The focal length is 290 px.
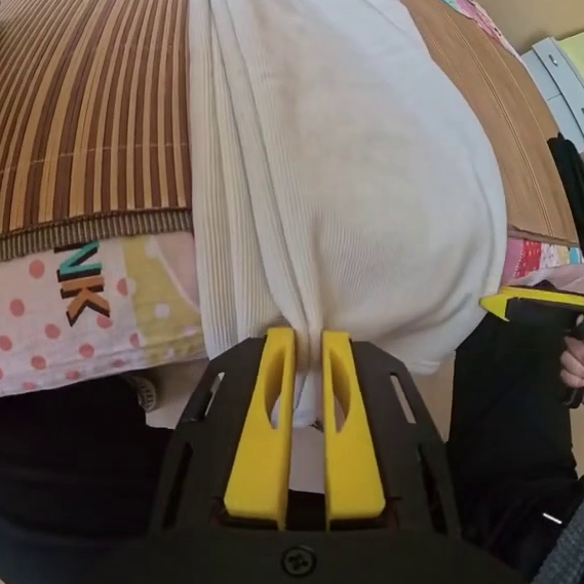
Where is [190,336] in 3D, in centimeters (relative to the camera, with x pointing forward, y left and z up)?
(22.6, 8.3, -3.4)

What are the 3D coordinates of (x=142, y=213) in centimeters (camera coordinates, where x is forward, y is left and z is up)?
(18.7, 10.5, 5.7)

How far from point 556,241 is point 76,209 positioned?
984 mm

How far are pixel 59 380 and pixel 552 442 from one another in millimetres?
725

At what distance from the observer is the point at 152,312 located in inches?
7.95

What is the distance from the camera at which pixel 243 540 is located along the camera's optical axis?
4.3 cm

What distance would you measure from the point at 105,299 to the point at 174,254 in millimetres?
60

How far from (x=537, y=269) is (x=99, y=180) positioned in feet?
2.617

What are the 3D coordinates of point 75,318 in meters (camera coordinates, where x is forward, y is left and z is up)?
(0.173, 0.155, -0.013)

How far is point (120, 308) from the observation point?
0.620ft

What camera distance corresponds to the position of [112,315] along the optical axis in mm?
187

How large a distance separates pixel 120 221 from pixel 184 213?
0.151 ft

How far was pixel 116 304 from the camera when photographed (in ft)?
0.611

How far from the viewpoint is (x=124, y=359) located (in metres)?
0.207

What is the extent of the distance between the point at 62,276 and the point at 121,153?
0.099m

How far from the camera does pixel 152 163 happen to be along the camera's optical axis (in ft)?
0.646

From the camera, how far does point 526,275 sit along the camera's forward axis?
0.509 m

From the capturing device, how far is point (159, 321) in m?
0.208
